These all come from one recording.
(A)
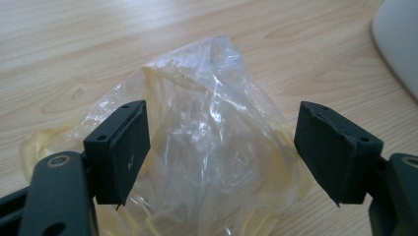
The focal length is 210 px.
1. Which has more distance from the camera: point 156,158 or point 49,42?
Point 49,42.
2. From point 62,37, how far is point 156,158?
About 13.2 cm.
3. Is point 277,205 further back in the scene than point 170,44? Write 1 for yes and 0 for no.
0
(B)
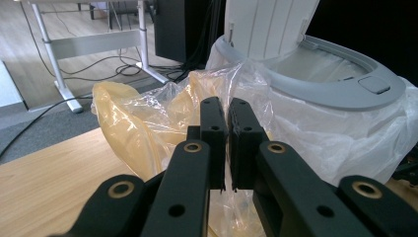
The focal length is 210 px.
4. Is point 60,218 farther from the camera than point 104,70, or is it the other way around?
Point 104,70.
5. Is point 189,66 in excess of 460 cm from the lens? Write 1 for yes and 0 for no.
0
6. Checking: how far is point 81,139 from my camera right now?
About 45.0 cm.
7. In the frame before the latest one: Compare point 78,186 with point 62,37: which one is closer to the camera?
Point 78,186.
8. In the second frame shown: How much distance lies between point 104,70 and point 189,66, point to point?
About 80.3 cm.
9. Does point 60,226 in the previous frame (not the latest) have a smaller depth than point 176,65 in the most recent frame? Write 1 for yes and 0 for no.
1
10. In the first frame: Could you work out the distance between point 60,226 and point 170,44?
About 15.2 cm.
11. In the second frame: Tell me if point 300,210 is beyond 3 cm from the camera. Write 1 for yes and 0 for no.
1
